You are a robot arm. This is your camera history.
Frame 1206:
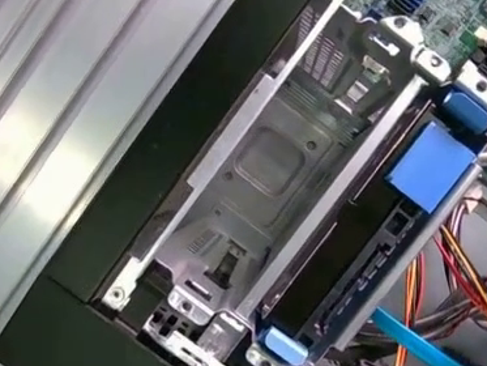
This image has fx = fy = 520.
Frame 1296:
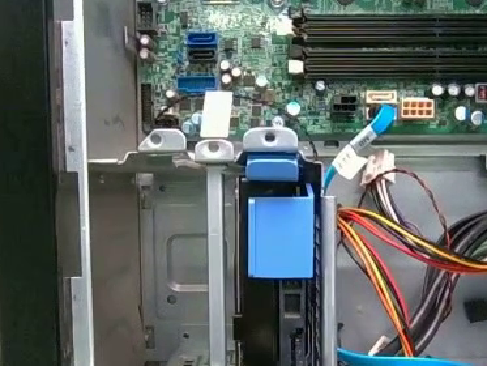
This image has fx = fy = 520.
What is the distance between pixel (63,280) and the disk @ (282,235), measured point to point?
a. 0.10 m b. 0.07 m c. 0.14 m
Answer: b
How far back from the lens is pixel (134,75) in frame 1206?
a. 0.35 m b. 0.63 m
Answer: a
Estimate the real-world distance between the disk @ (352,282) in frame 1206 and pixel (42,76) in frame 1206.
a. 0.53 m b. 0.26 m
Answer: b
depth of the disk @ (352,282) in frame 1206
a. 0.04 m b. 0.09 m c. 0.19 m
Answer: c
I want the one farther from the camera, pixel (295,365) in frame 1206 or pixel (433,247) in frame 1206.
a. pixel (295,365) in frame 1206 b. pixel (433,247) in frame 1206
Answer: b
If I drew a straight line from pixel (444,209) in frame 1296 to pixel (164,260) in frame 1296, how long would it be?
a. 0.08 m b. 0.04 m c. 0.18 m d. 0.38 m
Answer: c
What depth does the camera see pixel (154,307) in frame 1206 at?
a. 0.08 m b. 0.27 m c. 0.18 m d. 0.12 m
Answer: c
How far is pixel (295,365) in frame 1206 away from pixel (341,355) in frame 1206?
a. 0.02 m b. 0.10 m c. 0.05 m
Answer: b
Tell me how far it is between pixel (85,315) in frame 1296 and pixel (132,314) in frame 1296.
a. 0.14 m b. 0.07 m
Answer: a
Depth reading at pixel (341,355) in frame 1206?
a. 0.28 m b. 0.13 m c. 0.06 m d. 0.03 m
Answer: a
